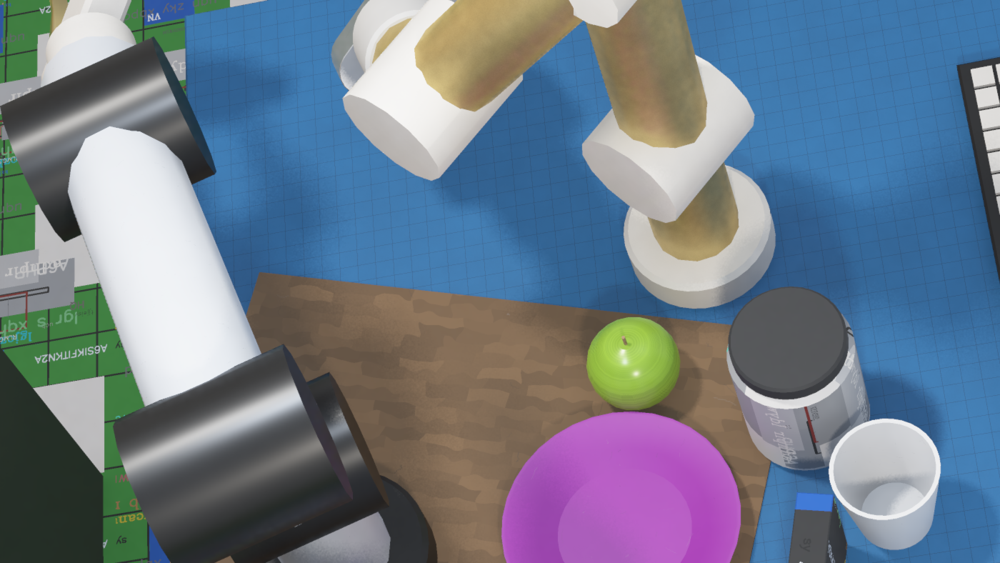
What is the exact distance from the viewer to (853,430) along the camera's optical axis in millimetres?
1948

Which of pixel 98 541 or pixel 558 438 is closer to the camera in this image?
pixel 558 438

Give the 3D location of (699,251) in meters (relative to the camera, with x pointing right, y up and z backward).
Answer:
(0.147, 0.022, -2.078)

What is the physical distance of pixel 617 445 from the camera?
2054 mm

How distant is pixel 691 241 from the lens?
2064 millimetres

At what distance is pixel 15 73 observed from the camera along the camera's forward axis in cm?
338.9

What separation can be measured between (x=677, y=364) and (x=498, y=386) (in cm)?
14.6

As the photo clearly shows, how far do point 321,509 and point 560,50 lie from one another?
701mm

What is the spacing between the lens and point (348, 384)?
7.025ft

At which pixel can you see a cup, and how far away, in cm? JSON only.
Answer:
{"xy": [887, 481], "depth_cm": 200.2}

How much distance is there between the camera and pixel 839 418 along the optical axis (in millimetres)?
1966

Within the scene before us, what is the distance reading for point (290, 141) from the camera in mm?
2264

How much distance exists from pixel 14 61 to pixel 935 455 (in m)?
1.758

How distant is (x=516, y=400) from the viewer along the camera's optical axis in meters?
2.104

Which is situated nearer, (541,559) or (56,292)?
(541,559)

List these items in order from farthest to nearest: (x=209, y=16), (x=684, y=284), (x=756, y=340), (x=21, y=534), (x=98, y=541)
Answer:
1. (x=98, y=541)
2. (x=21, y=534)
3. (x=209, y=16)
4. (x=684, y=284)
5. (x=756, y=340)

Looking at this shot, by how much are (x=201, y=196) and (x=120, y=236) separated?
0.514 m

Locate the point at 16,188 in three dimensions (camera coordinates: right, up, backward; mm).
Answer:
(-567, 109, -3307)
